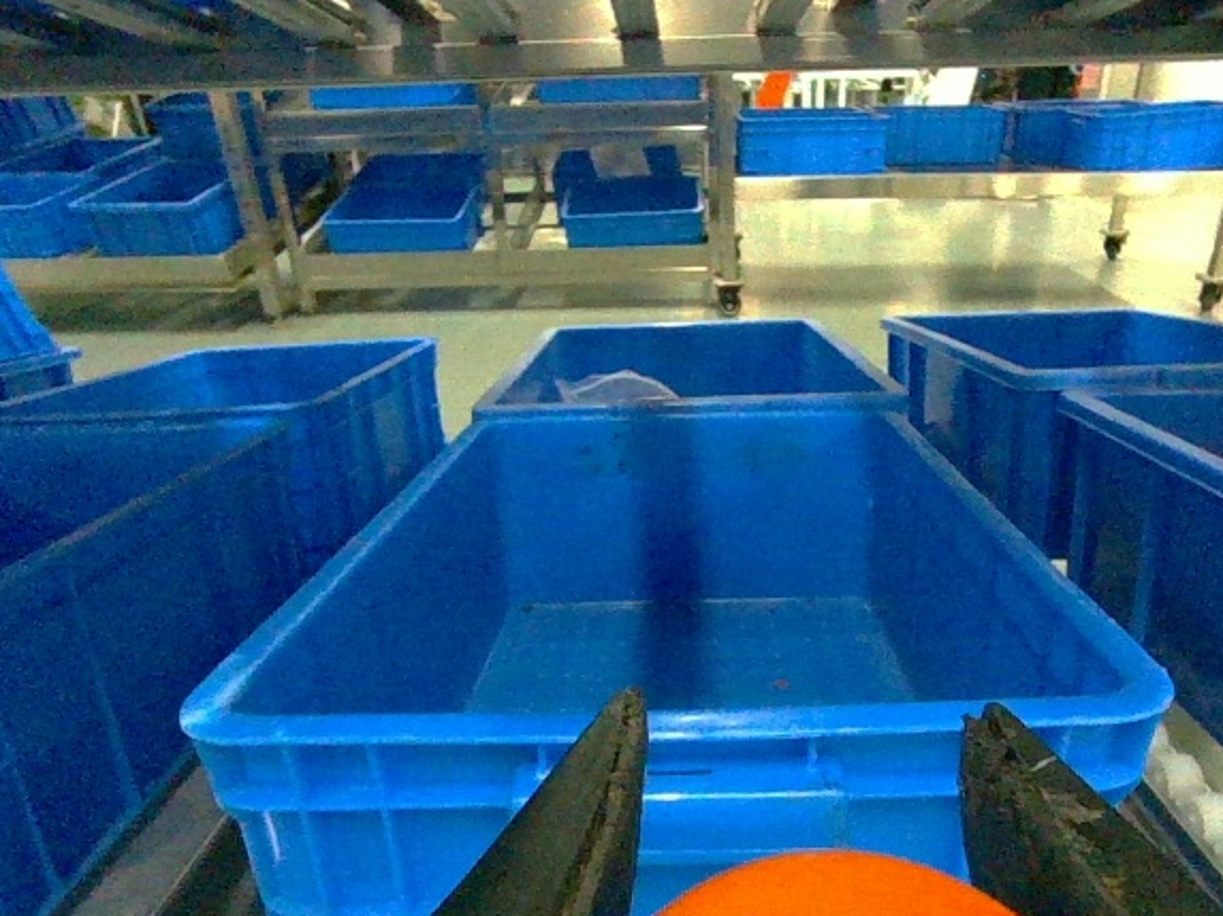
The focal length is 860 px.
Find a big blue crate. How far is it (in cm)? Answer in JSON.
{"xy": [737, 566], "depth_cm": 70.8}
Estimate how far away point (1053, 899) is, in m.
0.074
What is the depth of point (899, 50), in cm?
94.3
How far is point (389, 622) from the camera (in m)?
0.440
